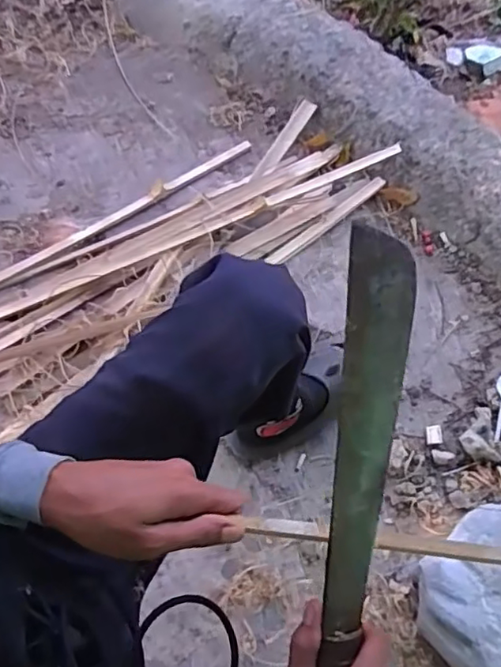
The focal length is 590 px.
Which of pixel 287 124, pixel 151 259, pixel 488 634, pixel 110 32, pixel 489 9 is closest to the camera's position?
pixel 488 634

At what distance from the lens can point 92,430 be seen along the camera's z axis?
1.666 ft

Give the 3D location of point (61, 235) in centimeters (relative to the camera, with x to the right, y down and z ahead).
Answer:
(-37.1, -18.6, 118.8)

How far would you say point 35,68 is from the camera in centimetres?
137.1

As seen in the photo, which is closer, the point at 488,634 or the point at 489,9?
the point at 488,634

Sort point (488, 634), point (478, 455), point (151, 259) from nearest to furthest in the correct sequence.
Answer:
1. point (488, 634)
2. point (478, 455)
3. point (151, 259)

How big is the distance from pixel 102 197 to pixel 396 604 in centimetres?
94.0

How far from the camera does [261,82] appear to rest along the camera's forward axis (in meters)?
1.345

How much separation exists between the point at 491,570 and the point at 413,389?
0.350 meters

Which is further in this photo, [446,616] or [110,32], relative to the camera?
[110,32]

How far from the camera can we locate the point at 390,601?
0.886m

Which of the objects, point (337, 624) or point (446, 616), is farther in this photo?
point (446, 616)

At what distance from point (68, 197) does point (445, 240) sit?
0.764 meters

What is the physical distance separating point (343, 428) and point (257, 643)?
24.73 inches

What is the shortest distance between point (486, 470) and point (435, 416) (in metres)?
0.128

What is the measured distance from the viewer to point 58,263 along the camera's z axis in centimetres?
114.0

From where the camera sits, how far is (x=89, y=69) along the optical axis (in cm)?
139.3

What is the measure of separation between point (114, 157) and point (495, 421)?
3.056 ft

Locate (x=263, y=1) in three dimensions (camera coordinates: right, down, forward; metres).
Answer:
(0.029, -0.708, 1.366)

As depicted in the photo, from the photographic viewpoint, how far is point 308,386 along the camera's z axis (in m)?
0.983

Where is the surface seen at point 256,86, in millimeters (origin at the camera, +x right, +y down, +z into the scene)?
(13, -528, 1350)

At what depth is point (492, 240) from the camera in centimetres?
117.9

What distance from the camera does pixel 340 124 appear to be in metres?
1.274
